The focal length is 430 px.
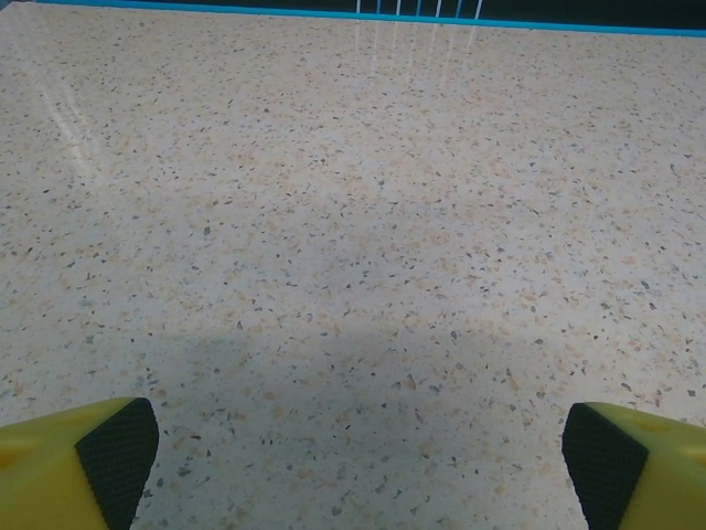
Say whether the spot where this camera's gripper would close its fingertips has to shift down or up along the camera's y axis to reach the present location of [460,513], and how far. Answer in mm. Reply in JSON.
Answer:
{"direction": "down", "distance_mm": 48}

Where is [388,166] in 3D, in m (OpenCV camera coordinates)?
(0.021, -0.057, 0.249)

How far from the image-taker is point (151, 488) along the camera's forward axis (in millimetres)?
141

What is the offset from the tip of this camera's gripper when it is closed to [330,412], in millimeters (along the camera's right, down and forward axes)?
(-10, 21, 67)

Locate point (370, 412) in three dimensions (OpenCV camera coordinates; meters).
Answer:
(0.006, 0.055, 0.160)

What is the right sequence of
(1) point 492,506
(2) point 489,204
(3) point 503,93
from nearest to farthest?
1. (1) point 492,506
2. (2) point 489,204
3. (3) point 503,93

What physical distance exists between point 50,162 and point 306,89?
163mm

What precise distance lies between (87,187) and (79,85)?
0.110m

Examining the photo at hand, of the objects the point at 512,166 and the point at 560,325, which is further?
the point at 512,166

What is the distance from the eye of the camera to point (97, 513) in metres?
0.074

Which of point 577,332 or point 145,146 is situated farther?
point 145,146

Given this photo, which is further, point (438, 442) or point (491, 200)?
point (491, 200)

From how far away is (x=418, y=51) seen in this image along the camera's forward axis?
0.339m

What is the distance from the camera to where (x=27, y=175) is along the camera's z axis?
232 mm

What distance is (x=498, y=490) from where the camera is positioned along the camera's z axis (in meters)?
0.145

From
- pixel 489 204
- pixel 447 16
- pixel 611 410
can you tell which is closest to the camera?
pixel 611 410

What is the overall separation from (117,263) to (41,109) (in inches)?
5.95

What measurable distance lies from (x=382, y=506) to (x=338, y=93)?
0.252 meters

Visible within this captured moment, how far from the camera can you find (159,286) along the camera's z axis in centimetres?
19.1

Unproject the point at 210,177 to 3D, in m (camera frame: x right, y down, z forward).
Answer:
(-0.079, -0.048, 0.237)

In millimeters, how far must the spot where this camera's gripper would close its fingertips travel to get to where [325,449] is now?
67

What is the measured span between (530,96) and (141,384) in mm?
299

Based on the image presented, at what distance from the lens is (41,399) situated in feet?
0.519

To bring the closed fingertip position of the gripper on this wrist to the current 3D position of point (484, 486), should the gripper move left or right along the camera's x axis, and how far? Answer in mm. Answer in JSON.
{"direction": "right", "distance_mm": 44}

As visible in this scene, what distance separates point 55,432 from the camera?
0.072 meters

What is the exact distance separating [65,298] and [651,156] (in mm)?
332

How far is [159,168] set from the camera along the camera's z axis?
240 mm
